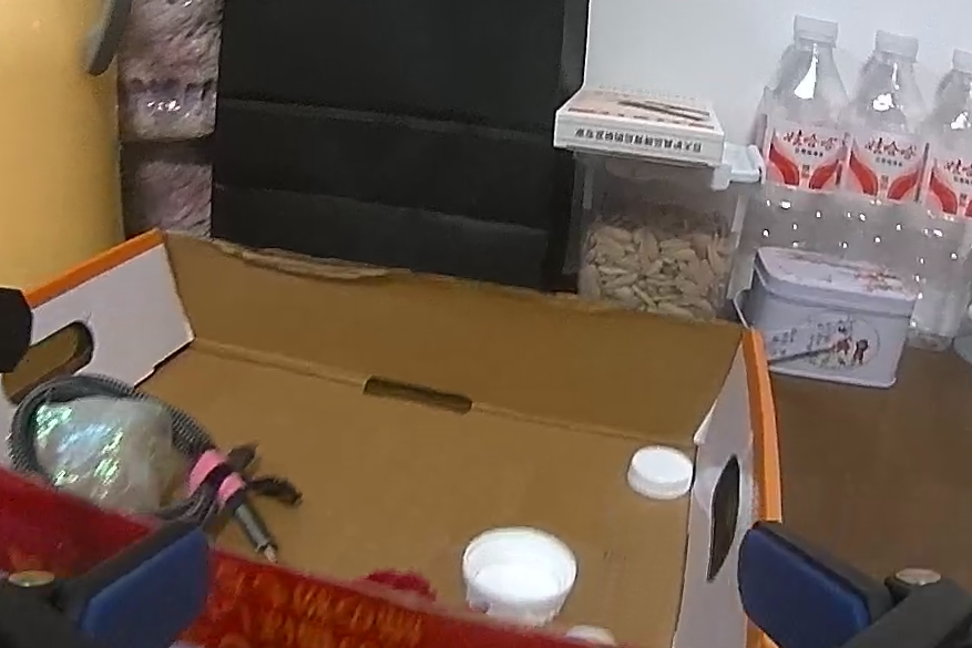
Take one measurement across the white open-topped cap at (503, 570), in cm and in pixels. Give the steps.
Real size ≈ 4.2 cm
Edges: (461, 563), (574, 584)
Apparent size = √((574 − 461)² + (584 − 563)²) = 115 px
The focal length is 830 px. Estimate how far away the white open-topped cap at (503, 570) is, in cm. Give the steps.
Depth = focal length × real size / apparent size = 830 × 4.2 / 115 = 30.3 cm
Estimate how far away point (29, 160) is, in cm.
45.2
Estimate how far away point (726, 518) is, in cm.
28.9
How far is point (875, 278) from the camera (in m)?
0.506
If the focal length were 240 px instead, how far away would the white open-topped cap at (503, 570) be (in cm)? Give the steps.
Depth = focal length × real size / apparent size = 240 × 4.2 / 115 = 8.8 cm
